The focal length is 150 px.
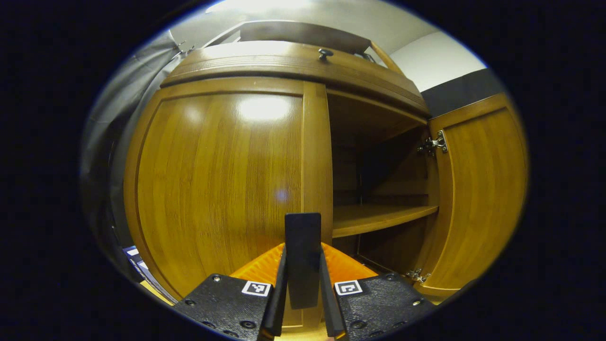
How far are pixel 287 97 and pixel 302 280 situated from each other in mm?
213

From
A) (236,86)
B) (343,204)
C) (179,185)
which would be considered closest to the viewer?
(179,185)

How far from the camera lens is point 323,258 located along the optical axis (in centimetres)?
9.9

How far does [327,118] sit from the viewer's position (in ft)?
0.537

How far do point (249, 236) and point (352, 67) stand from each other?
321 mm

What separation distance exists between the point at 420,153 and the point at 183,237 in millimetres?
452

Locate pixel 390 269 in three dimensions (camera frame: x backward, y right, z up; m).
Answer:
(-0.305, 0.263, -0.327)

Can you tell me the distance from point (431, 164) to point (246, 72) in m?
0.388

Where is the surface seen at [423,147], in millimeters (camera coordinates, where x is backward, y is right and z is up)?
(-258, 277, 66)

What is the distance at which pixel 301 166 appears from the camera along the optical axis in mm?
149

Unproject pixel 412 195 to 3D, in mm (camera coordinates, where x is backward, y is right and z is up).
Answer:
(-298, 272, -65)

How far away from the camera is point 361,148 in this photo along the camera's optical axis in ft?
1.712

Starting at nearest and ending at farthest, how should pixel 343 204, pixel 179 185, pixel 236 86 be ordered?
pixel 179 185 < pixel 236 86 < pixel 343 204

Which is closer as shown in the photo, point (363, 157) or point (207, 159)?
point (207, 159)

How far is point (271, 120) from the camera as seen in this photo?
0.149 meters

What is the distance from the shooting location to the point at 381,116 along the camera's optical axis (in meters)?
0.246

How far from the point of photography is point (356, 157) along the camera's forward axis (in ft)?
1.820

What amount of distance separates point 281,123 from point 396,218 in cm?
22.2

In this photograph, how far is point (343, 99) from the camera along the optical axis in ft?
0.662

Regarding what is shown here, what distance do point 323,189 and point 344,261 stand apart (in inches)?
3.19

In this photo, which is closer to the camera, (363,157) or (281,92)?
(281,92)

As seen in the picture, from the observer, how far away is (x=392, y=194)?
378 mm

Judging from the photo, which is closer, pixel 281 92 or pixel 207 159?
pixel 207 159
